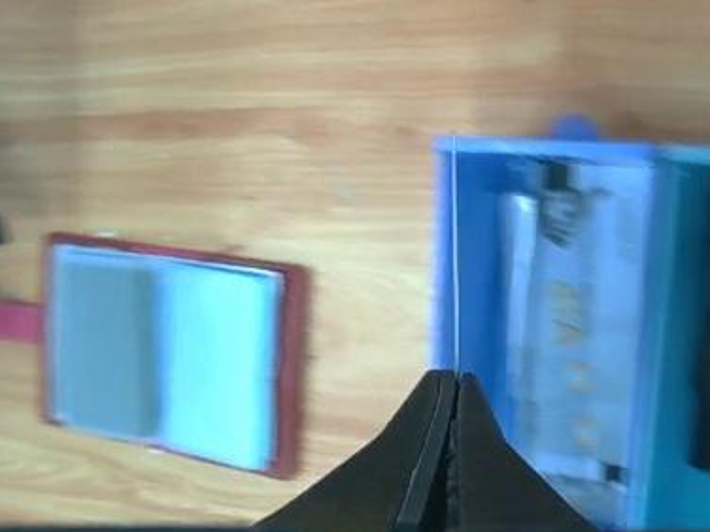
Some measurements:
Input: So how far away from us is the pale card near <569, 317> in this picture? Tell me briefly.
Output: I'd estimate 0.32 m.
Input: Taking depth into account, what's the distance between the pale card near <569, 317> and pixel <425, 70>? Tell me briefly.
Output: Best guess: 0.12 m.
Input: Guess how far pixel <121, 399> is from the lens. Tell me briefly.
Output: It's roughly 0.44 m from the lens.
Input: Work out how far pixel <425, 70> is from the camera's viewpoint. Tell me briefly.
Output: I'd say 0.35 m.
Input: Need depth of pixel <450, 451> from the camera. Tell me briefly.
Output: I'd estimate 0.10 m.
Input: Pick the farther one: pixel <121, 393> or pixel <552, 385>. Tell me briefly.
Output: The farther one is pixel <121, 393>.
Input: I need the actual distance from pixel <552, 385> to pixel <121, 399>, not the on-screen one. Tell me briefly.
Output: Roughly 0.23 m.
